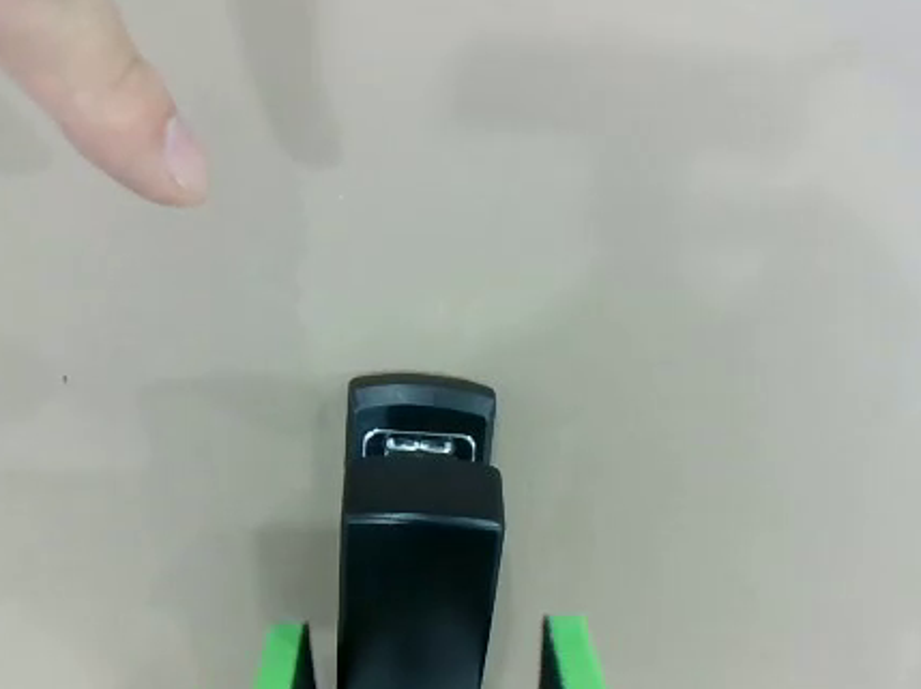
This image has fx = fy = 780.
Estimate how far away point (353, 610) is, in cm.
13.2
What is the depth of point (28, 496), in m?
0.18
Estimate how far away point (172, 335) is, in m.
0.17
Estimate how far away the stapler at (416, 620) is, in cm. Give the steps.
Real span ≈ 2.7 cm
Endpoints: (341, 617), (493, 624)
Span in pixels = √((493 − 341)² + (624 − 617)²) = 152 px
Distance from the camera = focal length × real span ÷ span in pixels = 780 × 2.7 ÷ 152 = 13.9 cm
